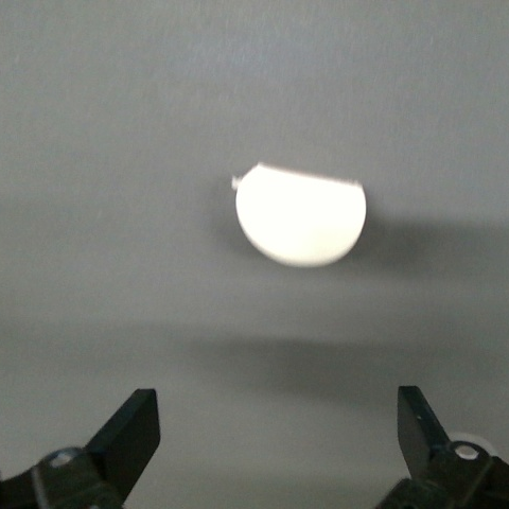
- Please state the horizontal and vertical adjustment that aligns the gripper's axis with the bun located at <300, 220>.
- Right by 8 millimetres, then up by 78 millimetres
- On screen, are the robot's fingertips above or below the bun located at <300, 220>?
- Below
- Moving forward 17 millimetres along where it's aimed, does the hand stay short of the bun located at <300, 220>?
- Yes
